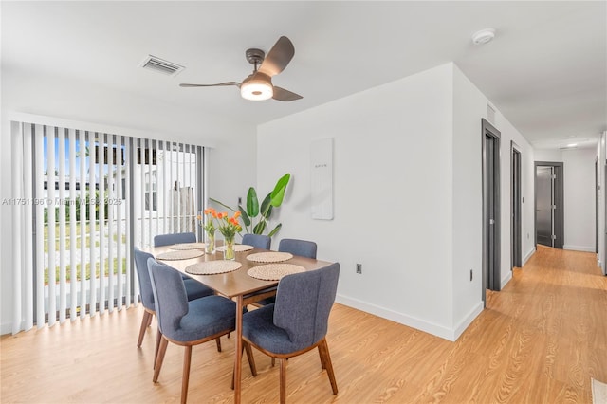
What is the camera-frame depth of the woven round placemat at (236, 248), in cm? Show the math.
Opposite edges: (215, 248), (254, 248)
Real span parallel to the image plane: about 38.5 cm
Span in pixels = 254 - 215 = 39 px
Focal length: about 280 px
Distance from the camera = focal length * real span / span in pixels = 280 * 38.5 / 39 = 276.4 cm
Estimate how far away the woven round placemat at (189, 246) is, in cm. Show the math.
Opposite edges: (170, 247), (205, 245)
Real span parallel to the image plane: about 35.3 cm
Span in pixels = sqrt((205 - 170)^2 + (247 - 245)^2) = 35 px
Distance from the camera = focal length * real span / span in pixels = 280 * 35.3 / 35 = 282.4 cm
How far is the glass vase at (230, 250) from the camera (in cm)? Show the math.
Opposite edges: (229, 237), (229, 260)
Real span parallel to the image plane: about 18.3 cm
Span in pixels = 260 - 237 = 23 px
Distance from the camera = focal length * real span / span in pixels = 280 * 18.3 / 23 = 222.8 cm
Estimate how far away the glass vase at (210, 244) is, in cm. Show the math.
Opposite edges: (210, 232), (209, 254)
Real span parallel to the image plane: about 20.1 cm
Span in pixels = sqrt((210 - 209)^2 + (254 - 232)^2) = 22 px
Distance from the camera = focal length * real span / span in pixels = 280 * 20.1 / 22 = 255.8 cm
